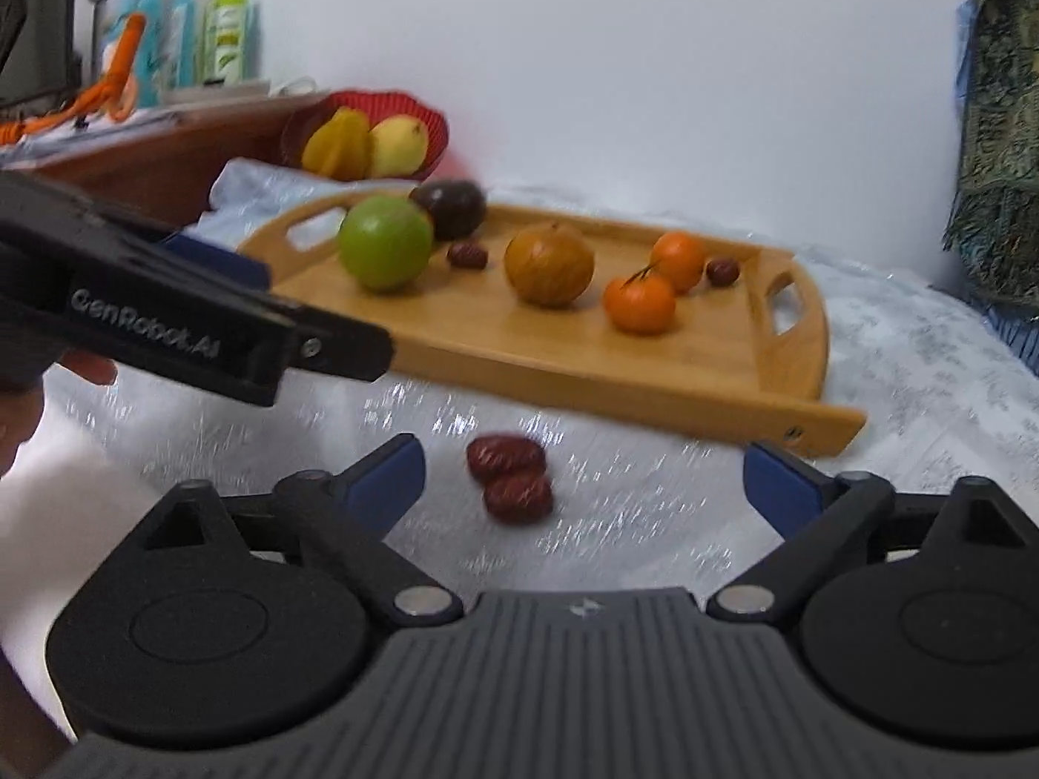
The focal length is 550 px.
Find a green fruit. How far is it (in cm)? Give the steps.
Location: (385, 236)
Endpoints: (351, 275), (418, 207)
Size in pixels = √((418 − 351)² + (275 − 207)²) = 95 px
Real size ≈ 5.7 cm
Depth = focal length × real size ÷ size in pixels = 550 × 5.7 ÷ 95 = 33.0 cm
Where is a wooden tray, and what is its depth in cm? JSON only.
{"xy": [756, 396], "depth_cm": 22.6}
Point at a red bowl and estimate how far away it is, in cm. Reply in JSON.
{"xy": [380, 105], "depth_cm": 71.8}
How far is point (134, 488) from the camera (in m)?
0.161
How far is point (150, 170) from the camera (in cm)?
42.4
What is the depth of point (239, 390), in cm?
10.2
